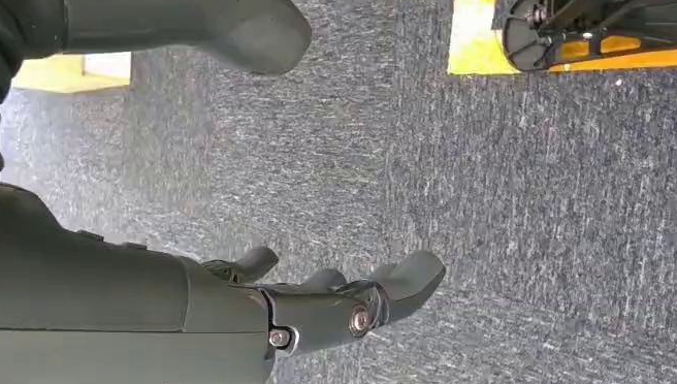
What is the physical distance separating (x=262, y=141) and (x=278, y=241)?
0.190 m

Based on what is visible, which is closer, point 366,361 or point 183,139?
point 366,361

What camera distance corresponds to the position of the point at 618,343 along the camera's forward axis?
0.489m

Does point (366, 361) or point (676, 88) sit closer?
point (676, 88)

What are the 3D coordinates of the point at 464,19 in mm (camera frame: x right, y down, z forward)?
(162, -223, 588)

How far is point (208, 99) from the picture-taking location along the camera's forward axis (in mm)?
948

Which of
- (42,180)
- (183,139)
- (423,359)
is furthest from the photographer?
(42,180)

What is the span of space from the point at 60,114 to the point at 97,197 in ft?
1.303

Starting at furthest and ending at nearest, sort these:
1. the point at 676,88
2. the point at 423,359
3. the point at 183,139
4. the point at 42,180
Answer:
the point at 42,180 → the point at 183,139 → the point at 423,359 → the point at 676,88

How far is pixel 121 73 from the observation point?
3.834 ft

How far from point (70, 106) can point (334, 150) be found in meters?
1.146

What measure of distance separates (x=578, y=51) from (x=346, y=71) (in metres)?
0.333

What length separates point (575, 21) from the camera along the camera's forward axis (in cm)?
44.9

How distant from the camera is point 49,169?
62.59 inches

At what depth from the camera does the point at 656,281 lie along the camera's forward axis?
18.38 inches

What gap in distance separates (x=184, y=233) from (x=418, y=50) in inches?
26.67

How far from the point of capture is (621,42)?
0.474 m

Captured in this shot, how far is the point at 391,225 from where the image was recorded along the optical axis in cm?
66.7

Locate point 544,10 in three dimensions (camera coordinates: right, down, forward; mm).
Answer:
(207, -183, 462)

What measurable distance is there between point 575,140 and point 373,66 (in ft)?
0.996

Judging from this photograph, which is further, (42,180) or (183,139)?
(42,180)

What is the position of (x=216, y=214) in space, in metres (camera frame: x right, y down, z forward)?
(-0.262, 0.048, 0.942)

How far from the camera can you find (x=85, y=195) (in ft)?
4.552
